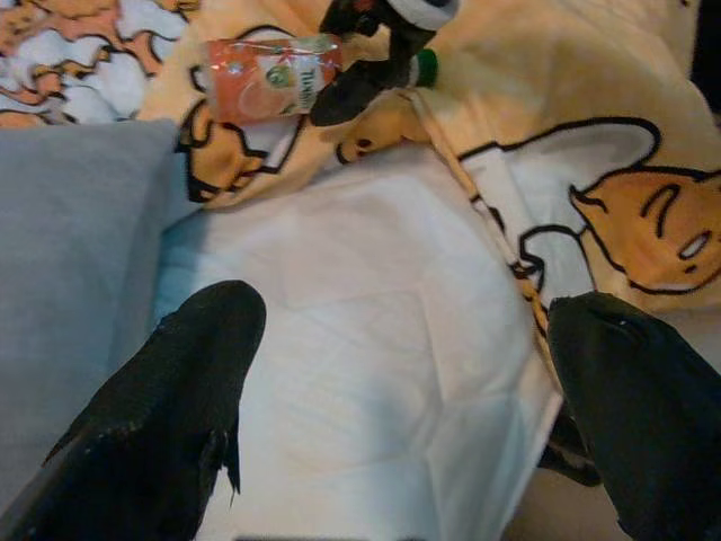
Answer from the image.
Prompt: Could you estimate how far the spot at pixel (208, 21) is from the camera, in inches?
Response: Approx. 14.2in.

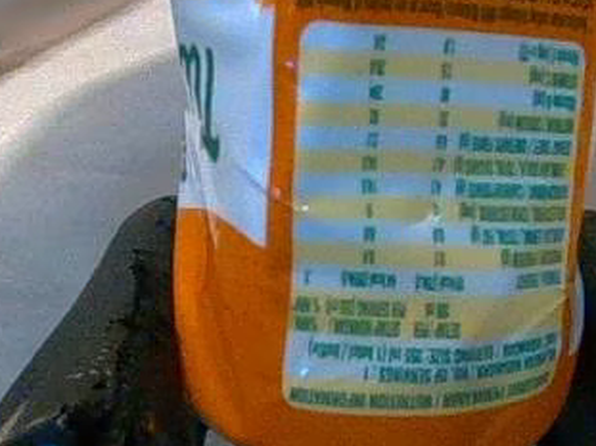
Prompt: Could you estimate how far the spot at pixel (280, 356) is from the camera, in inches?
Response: Approx. 2.4in.

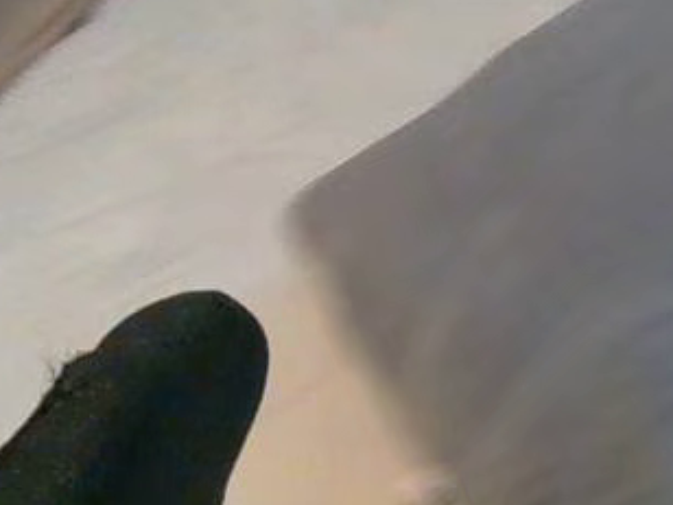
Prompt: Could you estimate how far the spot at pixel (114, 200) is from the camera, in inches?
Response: Approx. 22.9in.

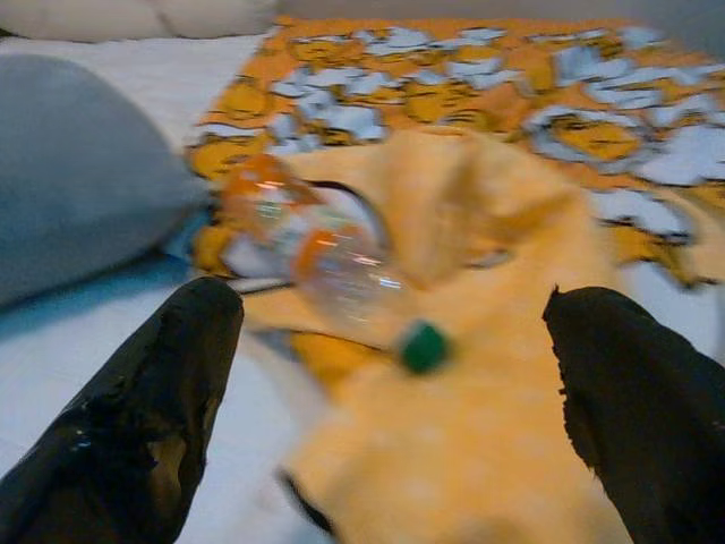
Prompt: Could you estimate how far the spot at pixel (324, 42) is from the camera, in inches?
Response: Approx. 36.4in.

